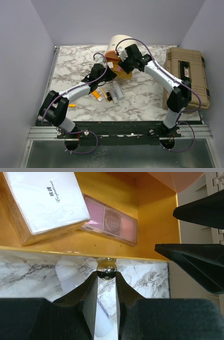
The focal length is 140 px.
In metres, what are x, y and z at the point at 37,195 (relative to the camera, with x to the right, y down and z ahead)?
(-0.057, -0.047, 0.102)

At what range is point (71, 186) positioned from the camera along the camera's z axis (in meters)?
0.121

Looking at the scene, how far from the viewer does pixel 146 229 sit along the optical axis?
9.28 inches

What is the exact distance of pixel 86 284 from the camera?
4.15 inches

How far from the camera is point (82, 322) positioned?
2.90 inches

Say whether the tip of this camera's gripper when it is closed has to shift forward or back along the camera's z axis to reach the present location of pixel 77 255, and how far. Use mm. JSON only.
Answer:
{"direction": "back", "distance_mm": 37}

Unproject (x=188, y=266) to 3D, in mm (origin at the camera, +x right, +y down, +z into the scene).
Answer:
(86, 11, 155)

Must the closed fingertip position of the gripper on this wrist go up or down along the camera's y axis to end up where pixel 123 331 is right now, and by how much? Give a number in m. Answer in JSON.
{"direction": "down", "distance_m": 0.018}

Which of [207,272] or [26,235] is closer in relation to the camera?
[26,235]

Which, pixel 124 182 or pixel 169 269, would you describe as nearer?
pixel 124 182

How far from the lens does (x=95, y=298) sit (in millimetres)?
128

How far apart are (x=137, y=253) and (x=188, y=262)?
0.097 m

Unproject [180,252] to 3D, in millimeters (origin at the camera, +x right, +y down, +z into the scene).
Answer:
(67, -5, 136)

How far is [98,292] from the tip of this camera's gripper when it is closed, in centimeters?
16.4

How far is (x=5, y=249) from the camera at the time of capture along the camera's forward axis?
3.28 inches

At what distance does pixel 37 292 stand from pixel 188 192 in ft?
1.608

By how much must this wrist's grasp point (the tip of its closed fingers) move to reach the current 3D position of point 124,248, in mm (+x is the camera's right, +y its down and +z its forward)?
(25, -34, 74)

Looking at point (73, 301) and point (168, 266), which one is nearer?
point (73, 301)

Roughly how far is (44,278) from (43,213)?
161mm

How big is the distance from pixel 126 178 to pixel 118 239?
0.119 m

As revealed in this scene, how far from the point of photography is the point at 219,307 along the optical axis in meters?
0.365

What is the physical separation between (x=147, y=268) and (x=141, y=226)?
0.204 metres

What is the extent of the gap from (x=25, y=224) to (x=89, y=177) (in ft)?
0.438

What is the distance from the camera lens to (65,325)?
0.055 metres

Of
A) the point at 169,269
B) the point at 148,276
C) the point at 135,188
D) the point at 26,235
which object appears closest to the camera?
the point at 26,235

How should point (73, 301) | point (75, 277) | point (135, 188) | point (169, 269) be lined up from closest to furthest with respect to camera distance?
point (73, 301)
point (75, 277)
point (135, 188)
point (169, 269)

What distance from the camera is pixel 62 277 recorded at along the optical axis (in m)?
0.227
